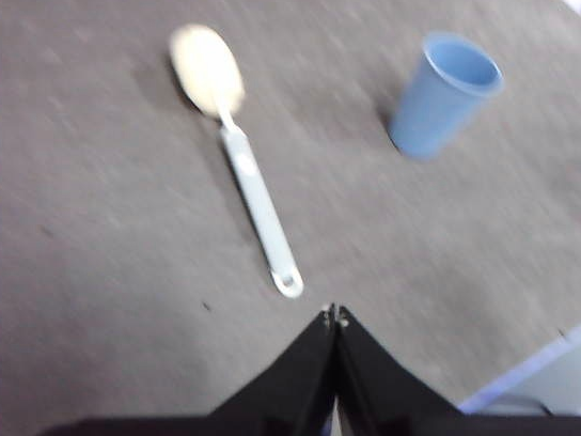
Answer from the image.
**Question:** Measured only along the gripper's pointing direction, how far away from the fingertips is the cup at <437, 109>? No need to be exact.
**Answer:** In the pointing direction, the distance still to close between the jaws and the cup at <437, 109> is 0.37 metres.

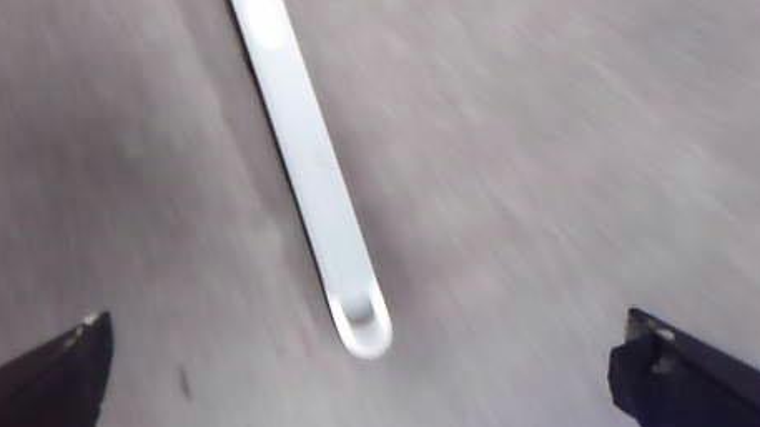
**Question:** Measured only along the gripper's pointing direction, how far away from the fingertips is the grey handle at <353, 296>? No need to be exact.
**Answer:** In the pointing direction, the distance still to close between the jaws and the grey handle at <353, 296> is 0.13 metres.

